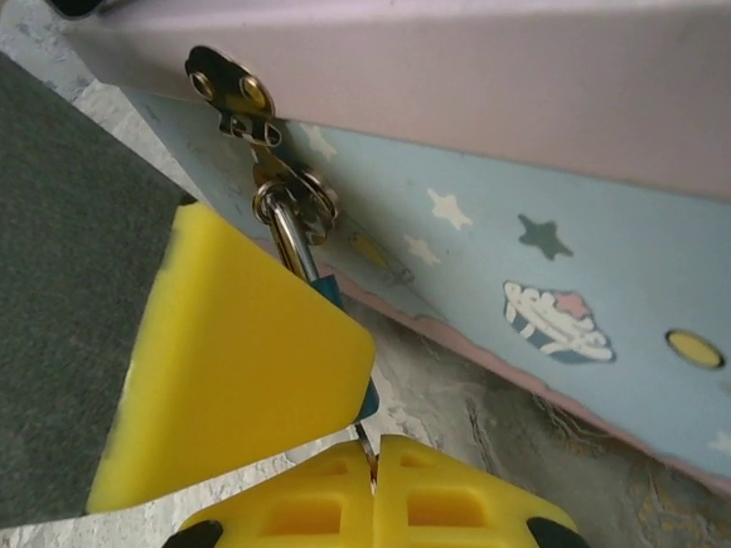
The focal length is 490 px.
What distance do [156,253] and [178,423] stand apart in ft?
0.06

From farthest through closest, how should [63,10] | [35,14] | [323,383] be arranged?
[35,14], [63,10], [323,383]

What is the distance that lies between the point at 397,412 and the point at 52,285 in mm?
102

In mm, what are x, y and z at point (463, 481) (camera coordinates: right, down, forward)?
(15, 31, 73)

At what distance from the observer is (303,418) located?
6.8cm

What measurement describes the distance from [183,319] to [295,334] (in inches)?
0.62

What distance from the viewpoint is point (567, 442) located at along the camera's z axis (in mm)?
110

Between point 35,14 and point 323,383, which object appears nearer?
point 323,383

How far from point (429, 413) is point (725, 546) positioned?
66 millimetres

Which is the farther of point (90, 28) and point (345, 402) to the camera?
point (90, 28)

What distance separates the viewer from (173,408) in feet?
0.18

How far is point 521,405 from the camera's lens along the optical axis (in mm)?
119

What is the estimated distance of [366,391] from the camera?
0.08 metres

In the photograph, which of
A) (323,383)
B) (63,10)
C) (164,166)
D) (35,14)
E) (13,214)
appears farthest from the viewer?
(35,14)

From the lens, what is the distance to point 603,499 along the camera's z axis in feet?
0.33

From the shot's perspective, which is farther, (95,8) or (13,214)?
(95,8)

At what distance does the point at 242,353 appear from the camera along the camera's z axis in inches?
2.31

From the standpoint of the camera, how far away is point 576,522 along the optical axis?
0.333 feet

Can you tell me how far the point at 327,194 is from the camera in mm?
91

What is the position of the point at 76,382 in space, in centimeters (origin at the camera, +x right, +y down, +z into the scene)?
(-3.0, 1.1, 5.0)

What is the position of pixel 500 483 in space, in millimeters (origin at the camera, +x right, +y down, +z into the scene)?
(20, 31, 73)

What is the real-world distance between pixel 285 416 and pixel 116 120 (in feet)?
1.28
